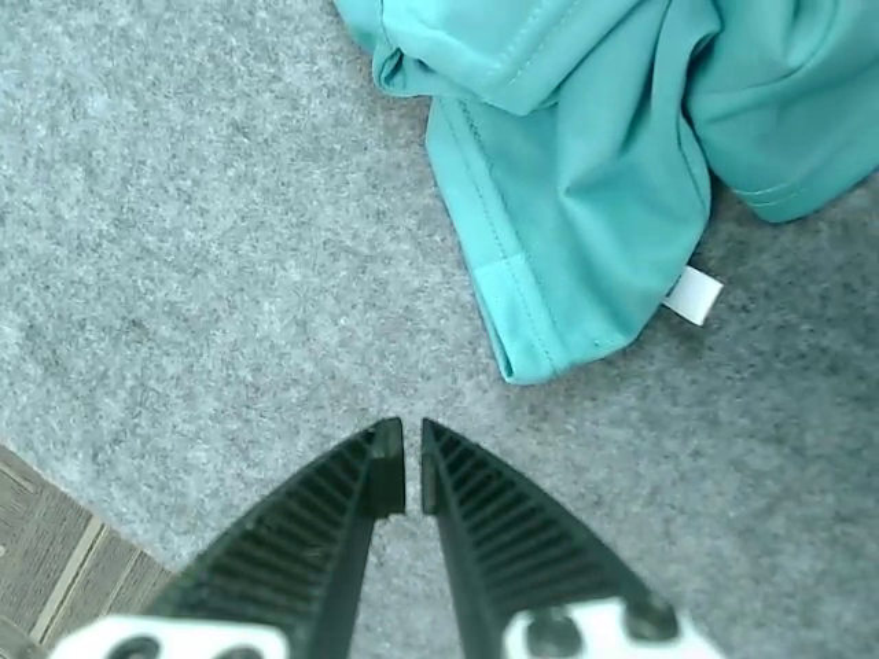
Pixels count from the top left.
Q: is the white tag at (x=695, y=295) over 3 centimeters wide
Write 1 for yes and 0 for no.
A: 0
